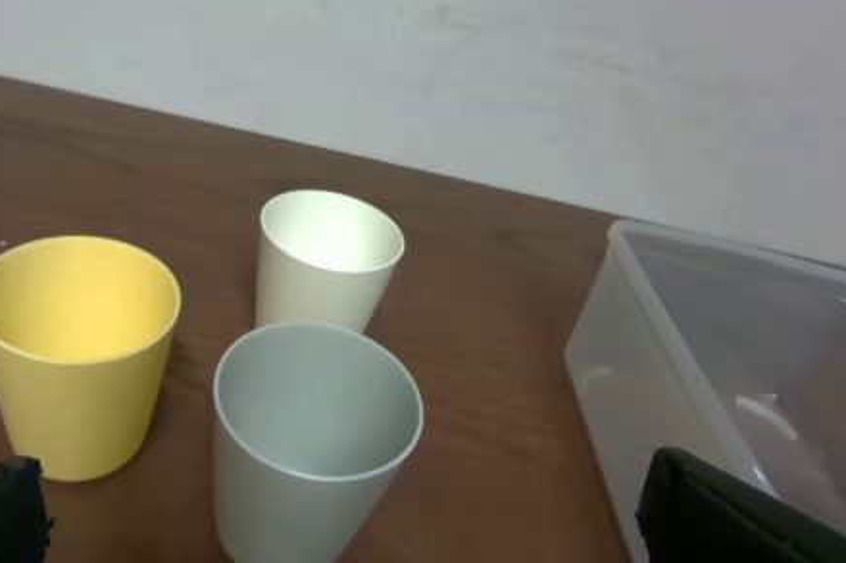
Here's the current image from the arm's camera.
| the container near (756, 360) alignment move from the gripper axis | right: 28.1 centimetres / down: 16.5 centimetres |
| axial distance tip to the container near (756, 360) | 27.0 centimetres |
